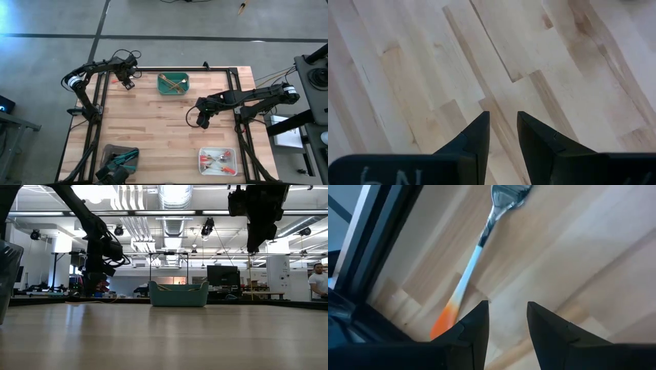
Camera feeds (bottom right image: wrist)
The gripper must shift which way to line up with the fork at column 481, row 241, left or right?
left
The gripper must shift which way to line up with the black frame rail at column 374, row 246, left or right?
left
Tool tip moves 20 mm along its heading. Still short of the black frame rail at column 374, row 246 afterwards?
yes
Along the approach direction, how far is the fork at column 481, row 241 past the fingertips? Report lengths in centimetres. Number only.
2.6
